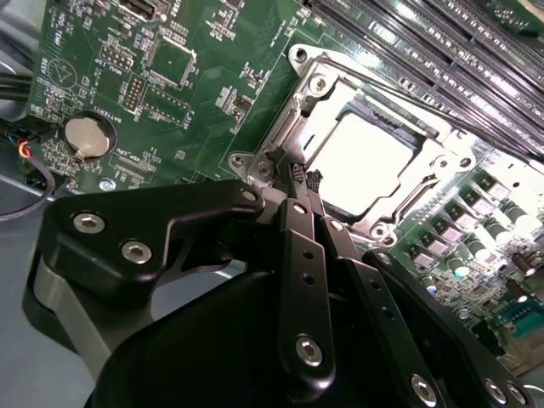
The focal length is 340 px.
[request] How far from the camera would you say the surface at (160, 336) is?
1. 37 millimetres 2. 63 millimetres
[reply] 2. 63 millimetres
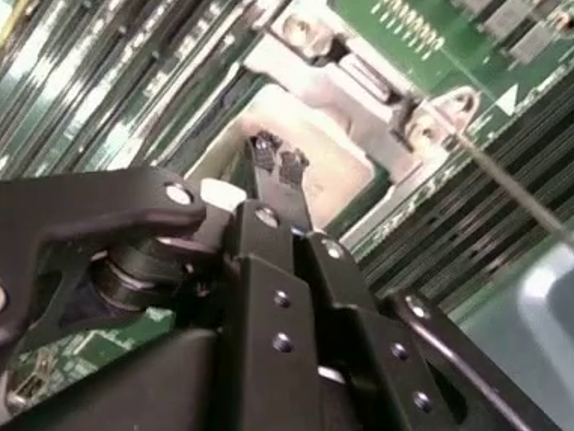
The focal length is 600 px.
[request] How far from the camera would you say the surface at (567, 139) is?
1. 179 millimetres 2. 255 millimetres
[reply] 1. 179 millimetres
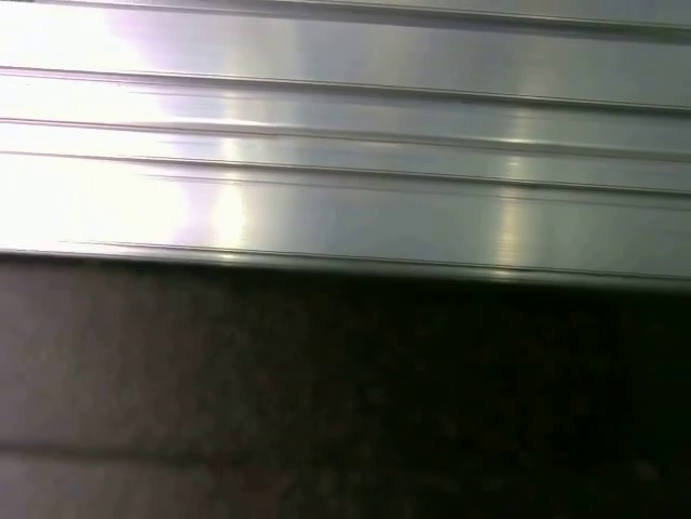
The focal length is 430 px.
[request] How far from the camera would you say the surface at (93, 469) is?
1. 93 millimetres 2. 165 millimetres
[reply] 2. 165 millimetres
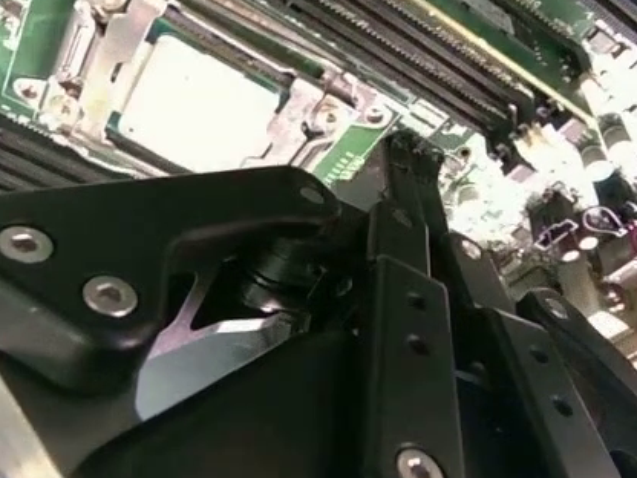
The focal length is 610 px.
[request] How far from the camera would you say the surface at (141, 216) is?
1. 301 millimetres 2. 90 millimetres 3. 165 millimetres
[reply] 2. 90 millimetres
